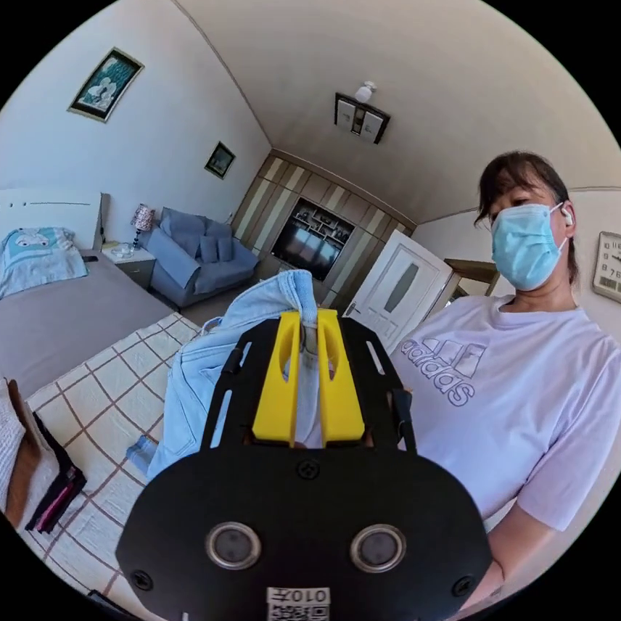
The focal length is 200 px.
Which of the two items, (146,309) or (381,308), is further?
(381,308)

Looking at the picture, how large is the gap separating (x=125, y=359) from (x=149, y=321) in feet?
1.40

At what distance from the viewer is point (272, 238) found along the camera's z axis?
15.578 ft

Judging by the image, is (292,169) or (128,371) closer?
(128,371)

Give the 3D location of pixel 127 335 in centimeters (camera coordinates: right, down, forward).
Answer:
(-112.7, 15.3, 93.0)

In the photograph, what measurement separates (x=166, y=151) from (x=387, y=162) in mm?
3328

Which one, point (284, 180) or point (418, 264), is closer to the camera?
point (418, 264)

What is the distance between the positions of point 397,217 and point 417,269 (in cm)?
264.3

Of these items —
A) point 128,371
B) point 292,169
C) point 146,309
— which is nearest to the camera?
point 128,371

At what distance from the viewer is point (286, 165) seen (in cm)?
426.2

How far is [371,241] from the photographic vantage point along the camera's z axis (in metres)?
4.78

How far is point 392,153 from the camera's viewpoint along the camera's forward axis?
2.44 m

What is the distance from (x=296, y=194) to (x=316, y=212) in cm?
66.0

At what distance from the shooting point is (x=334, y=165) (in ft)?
12.53

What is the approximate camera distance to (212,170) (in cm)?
282.4

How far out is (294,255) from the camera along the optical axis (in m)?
4.96

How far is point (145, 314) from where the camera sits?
1.19 m

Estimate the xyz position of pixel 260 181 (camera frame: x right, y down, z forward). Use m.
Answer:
(-1.192, -3.200, 4.332)

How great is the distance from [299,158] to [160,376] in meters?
5.27

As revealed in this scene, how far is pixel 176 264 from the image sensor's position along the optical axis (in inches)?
84.31

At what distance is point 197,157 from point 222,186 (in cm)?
106.4

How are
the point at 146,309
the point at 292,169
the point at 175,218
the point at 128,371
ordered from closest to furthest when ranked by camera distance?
the point at 128,371 < the point at 146,309 < the point at 175,218 < the point at 292,169

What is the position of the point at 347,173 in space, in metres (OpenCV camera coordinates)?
(0.851, -3.068, 3.919)
